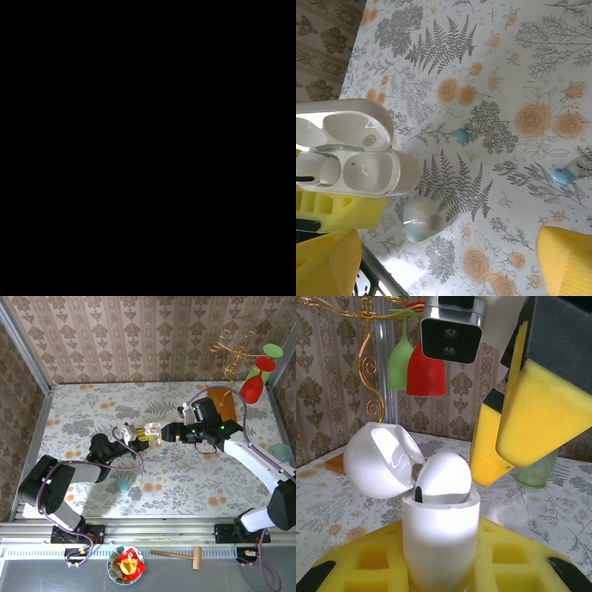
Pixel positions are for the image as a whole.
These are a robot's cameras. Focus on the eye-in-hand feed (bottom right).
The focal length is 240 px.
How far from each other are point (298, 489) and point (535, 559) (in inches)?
20.17

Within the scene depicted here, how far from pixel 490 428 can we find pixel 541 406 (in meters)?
0.093

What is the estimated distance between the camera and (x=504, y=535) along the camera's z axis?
7.4 centimetres

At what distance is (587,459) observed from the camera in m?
0.663

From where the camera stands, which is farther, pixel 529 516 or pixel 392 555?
pixel 529 516

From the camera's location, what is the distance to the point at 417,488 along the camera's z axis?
0.063 m

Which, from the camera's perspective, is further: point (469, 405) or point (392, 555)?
point (469, 405)

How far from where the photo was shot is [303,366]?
0.536 metres

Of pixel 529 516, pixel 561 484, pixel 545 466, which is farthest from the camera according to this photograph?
pixel 561 484

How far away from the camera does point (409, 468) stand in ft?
0.228

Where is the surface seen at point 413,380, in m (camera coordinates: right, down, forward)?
(-0.061, -0.128, 0.481)

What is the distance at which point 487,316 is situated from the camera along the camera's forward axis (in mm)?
158

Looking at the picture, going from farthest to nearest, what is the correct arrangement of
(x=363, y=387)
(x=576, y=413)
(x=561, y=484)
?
(x=363, y=387) → (x=561, y=484) → (x=576, y=413)

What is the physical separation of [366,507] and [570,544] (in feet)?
1.088

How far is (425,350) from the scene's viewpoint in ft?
0.591

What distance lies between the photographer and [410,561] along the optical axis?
0.199ft

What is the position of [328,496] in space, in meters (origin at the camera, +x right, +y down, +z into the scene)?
(-0.219, 0.100, 0.446)

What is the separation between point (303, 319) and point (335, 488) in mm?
377

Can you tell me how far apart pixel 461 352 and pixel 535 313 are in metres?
0.091

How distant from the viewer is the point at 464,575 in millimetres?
61

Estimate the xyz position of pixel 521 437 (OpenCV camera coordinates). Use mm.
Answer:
(30, -3, 95)

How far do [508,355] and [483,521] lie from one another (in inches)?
4.64

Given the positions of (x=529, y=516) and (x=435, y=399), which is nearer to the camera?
(x=529, y=516)
